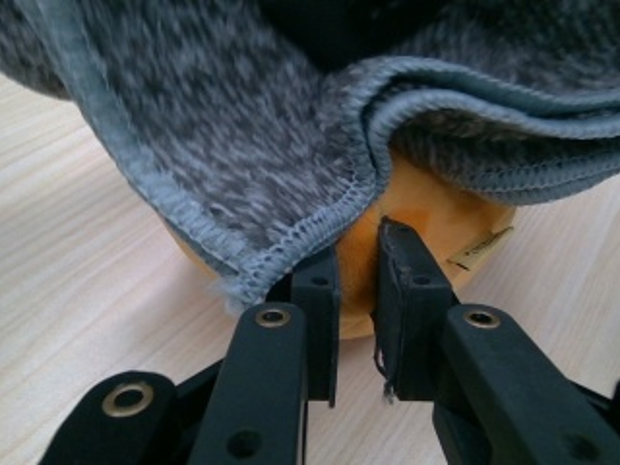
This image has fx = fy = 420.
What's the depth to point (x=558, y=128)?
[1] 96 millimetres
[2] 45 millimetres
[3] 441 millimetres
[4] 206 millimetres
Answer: [1] 96 millimetres
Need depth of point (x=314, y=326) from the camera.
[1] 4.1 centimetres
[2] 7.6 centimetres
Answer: [2] 7.6 centimetres
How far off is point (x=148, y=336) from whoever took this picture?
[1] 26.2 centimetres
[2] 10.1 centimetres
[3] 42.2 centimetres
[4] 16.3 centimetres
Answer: [4] 16.3 centimetres
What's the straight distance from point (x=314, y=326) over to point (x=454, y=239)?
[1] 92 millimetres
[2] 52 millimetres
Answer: [2] 52 millimetres
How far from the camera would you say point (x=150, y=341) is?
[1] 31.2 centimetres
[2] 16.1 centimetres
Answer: [2] 16.1 centimetres
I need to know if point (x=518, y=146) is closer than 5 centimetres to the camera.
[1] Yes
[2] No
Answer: [2] No
